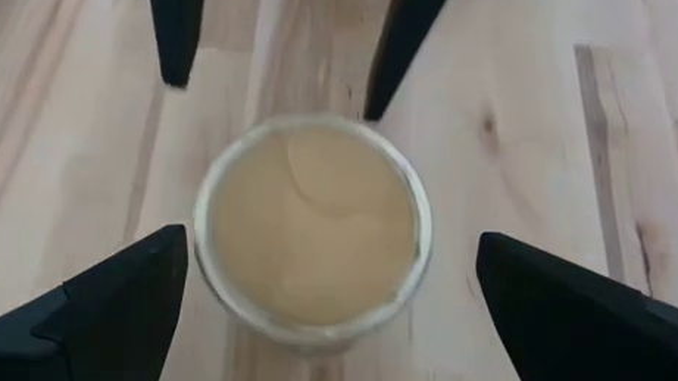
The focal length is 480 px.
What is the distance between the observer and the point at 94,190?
0.225 metres

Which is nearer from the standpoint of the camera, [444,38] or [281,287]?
[281,287]

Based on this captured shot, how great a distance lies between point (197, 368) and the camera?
204 mm

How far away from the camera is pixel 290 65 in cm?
25.7

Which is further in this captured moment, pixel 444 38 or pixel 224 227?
pixel 444 38

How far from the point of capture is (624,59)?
27.3 centimetres

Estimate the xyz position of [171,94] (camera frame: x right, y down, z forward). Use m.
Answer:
(-0.090, -0.051, 0.246)

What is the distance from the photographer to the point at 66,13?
0.845 ft

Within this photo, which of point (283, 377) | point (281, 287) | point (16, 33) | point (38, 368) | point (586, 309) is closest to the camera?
point (38, 368)

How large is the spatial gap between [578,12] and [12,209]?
1.062 feet

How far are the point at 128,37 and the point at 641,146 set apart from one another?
27.9cm

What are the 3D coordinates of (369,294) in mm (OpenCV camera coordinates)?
(6, 23, 109)

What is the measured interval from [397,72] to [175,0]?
0.196ft

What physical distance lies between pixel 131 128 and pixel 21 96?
0.217ft

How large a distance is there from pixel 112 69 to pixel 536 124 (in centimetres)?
22.8

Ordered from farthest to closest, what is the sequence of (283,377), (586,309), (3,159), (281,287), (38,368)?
1. (3,159)
2. (283,377)
3. (281,287)
4. (586,309)
5. (38,368)

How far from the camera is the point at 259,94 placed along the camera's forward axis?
24.9 centimetres

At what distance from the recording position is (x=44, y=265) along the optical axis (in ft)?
0.694

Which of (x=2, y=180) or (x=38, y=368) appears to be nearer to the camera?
(x=38, y=368)

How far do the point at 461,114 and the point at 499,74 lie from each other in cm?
3.4

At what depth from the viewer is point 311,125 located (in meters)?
0.122

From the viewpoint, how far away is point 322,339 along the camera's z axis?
10.5 cm

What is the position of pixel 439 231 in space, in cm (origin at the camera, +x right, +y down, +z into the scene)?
(4.6, 1.9, 23.3)
